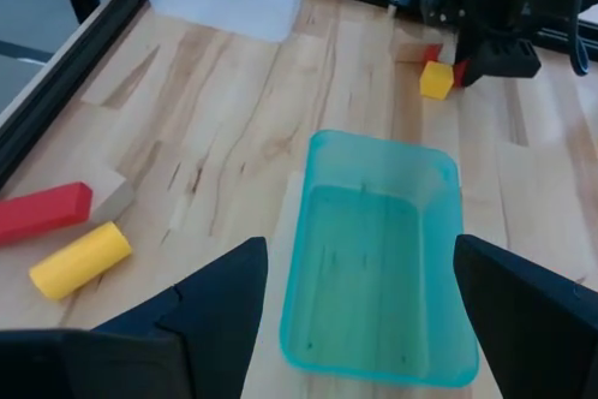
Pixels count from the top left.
Measured horizontally, which is nearer the right border of the photo: the yellow cylinder at column 95, row 252 or the yellow block at column 436, row 79?
The yellow block
With col = 1 - int(2 * x / width), which index would the yellow block at column 436, row 79 get, column 1 or column 0?
Column 0
If a lamp at the camera lit two equally pale objects, which would get less light, the yellow cylinder at column 95, row 252 or the yellow block at column 436, row 79?
The yellow block
If you read the image row by row starting at the top edge, which of the yellow block at column 436, row 79 or the yellow cylinder at column 95, row 252 comes up first?
The yellow block
With y measured upward from the image's bottom edge, which of the yellow block at column 436, row 79 or the yellow cylinder at column 95, row 252 comes first when sorting by y ascending?
The yellow cylinder
